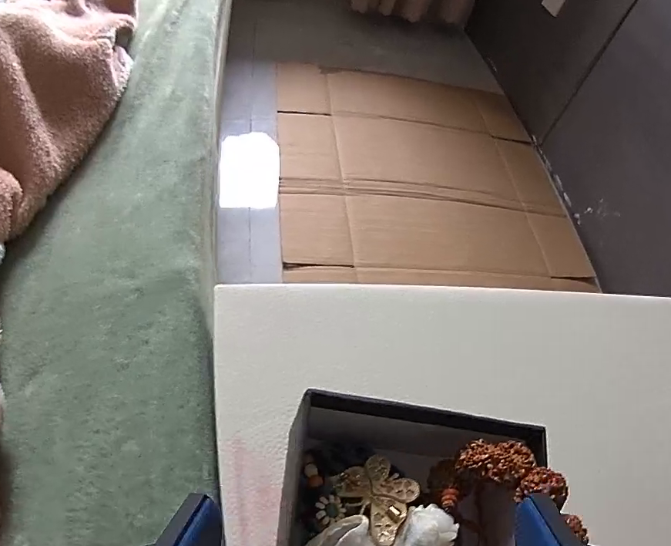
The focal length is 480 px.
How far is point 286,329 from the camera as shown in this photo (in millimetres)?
246

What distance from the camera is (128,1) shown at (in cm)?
40.1

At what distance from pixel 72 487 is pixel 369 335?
171mm

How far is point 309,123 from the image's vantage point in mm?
1055

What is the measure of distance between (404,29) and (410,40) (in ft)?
0.258

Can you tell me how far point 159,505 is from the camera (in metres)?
0.184

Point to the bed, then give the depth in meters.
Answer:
(92, 376), 0.210 meters

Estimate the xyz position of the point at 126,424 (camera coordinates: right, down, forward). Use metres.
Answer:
(-0.101, 0.067, 0.202)

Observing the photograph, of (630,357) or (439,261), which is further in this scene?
(439,261)

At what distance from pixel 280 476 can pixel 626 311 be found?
275 mm

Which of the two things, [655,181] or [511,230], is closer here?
[655,181]

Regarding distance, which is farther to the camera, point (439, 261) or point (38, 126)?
point (439, 261)

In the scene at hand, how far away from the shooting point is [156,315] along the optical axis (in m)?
0.239

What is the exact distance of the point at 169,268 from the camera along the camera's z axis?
0.258 m

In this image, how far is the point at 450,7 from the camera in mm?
1402

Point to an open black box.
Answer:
(294, 530)

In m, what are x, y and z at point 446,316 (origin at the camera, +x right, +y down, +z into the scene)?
(0.065, 0.025, 0.271)

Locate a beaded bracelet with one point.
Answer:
(504,462)

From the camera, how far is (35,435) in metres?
0.187

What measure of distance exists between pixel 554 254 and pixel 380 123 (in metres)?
0.499
